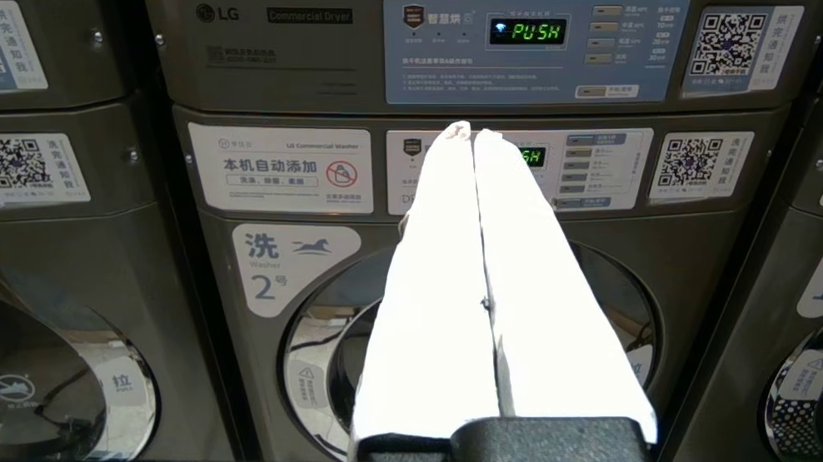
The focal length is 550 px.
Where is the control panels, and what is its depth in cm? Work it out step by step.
Location: (537, 50)
Opposite edges: (385, 50), (678, 50)
Apparent size = 678 - 385 = 293 px
Actual size ~ 27.8 cm
Depth = focal length * actual size / apparent size = 550 * 27.8 / 293 = 52.2 cm
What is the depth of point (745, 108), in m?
0.564
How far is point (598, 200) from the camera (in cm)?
60.8
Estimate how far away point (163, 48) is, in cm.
51.9
